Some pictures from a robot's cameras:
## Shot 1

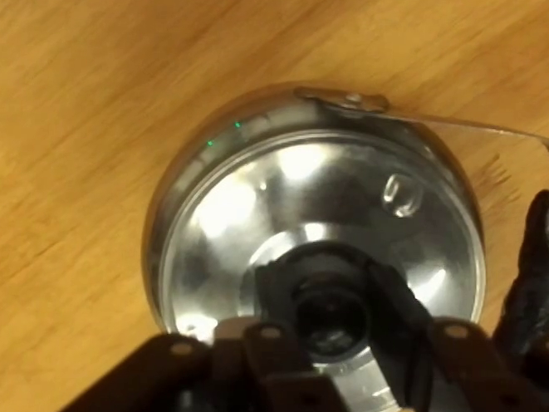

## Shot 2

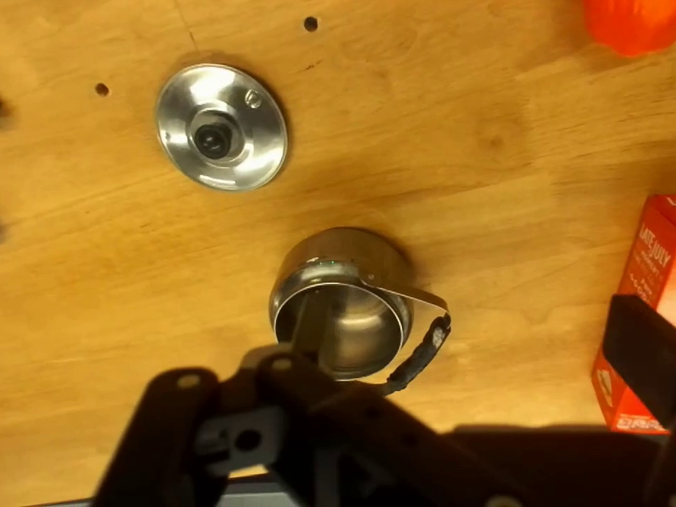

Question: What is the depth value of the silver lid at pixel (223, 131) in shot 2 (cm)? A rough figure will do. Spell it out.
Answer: Thirty-six centimetres.

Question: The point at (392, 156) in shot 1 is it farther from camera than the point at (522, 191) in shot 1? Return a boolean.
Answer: False

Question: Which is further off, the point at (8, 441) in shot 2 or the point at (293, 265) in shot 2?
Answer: The point at (8, 441) in shot 2.

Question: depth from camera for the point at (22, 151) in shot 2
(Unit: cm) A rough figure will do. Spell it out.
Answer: Forty-two centimetres.

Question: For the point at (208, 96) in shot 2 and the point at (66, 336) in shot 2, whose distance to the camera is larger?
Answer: The point at (66, 336) in shot 2.

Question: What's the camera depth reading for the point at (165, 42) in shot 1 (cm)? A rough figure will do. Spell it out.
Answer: Twenty-three centimetres.

